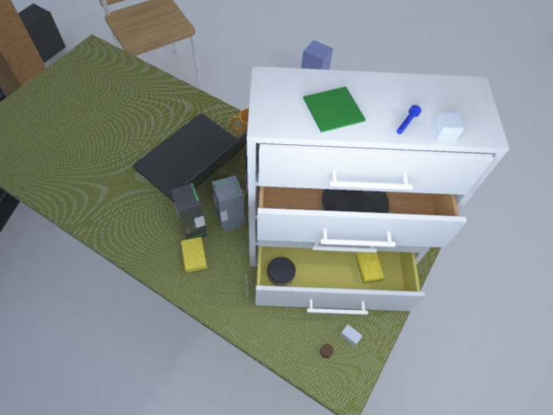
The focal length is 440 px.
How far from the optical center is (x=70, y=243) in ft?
7.838

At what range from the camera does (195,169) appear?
4.979ft

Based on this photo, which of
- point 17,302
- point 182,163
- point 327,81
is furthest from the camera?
point 17,302

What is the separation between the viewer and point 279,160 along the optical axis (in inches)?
34.27

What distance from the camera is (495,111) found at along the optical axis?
0.891 meters

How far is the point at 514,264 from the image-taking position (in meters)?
2.445

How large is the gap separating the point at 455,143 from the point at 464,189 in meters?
0.143

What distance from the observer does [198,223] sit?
1.314 m

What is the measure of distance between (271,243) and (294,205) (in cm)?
15.0

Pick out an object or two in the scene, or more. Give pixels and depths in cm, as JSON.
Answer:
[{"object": "cube", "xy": [448, 126], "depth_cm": 81.4}, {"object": "sponge", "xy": [194, 255], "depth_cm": 133.0}, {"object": "bolt", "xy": [412, 114], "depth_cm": 85.4}, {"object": "tile", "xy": [333, 109], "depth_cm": 86.8}]

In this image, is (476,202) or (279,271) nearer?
(279,271)

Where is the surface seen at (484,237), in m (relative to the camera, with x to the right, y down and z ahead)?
(1.192, 0.171, 2.523)

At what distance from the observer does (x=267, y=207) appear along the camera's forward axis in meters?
1.098

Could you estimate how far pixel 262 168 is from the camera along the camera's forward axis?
89.5 centimetres

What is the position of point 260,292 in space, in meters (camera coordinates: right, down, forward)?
(-0.044, 0.230, 1.185)

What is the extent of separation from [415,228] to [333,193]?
227 mm

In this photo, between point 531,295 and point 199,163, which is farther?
point 531,295

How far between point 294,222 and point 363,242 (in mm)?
160
